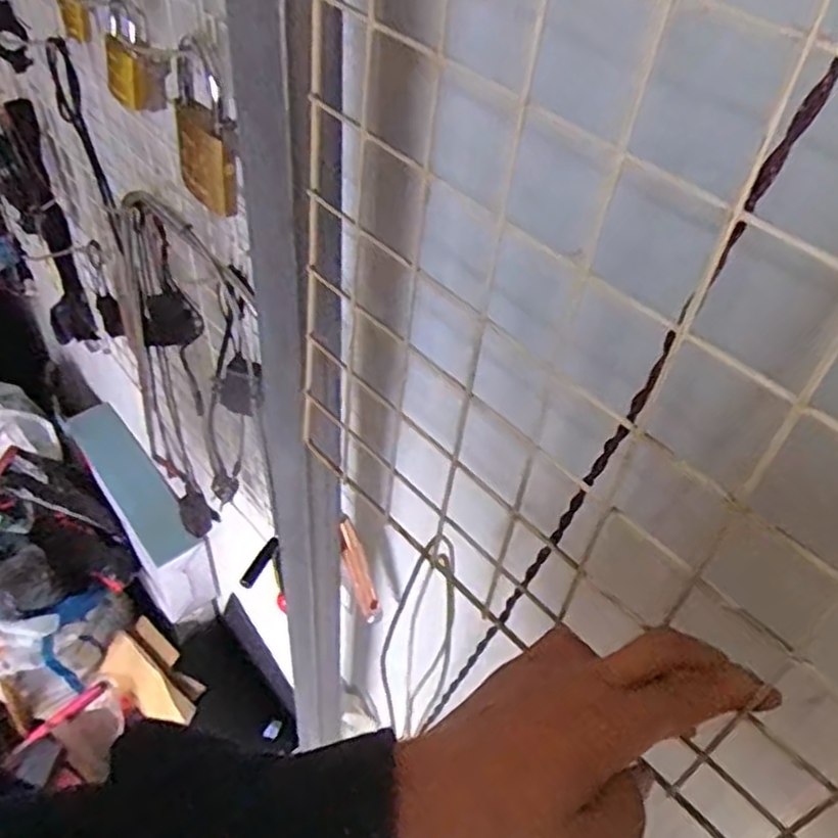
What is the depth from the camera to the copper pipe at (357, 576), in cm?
68.8
